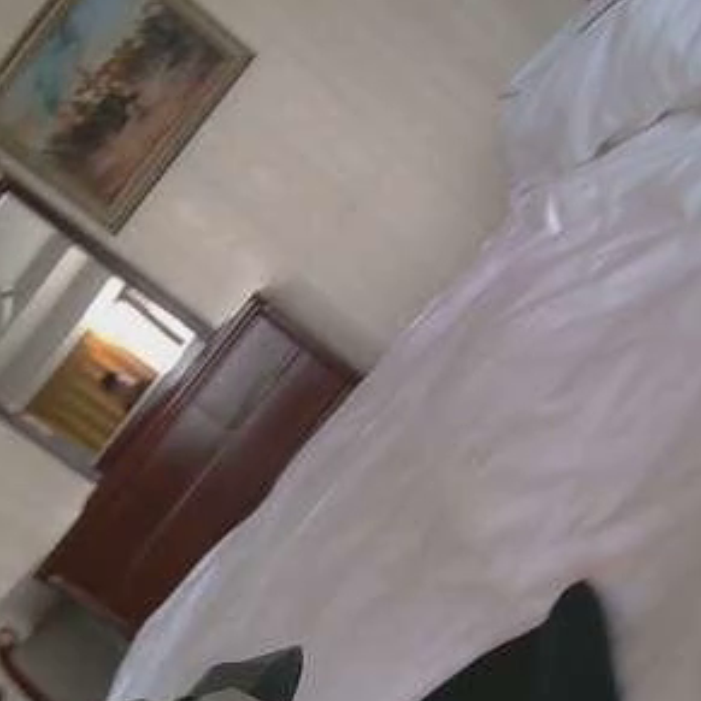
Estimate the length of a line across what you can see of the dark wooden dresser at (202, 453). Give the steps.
True span ~ 112.3 cm
Endpoints: (75, 599), (306, 335)
Span in pixels = sqrt((306 - 75)**2 + (599 - 335)**2) = 351 px
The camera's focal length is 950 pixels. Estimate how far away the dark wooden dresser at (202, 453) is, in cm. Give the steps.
Distance from the camera = focal length * true span / span in pixels = 950 * 112.3 / 351 = 303.9 cm
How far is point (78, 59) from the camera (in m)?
3.113
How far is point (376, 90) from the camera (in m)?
3.294
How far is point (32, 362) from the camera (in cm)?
323.6
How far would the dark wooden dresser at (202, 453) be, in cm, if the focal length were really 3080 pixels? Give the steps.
Distance from the camera = focal length * true span / span in pixels = 3080 * 112.3 / 351 = 985.4 cm
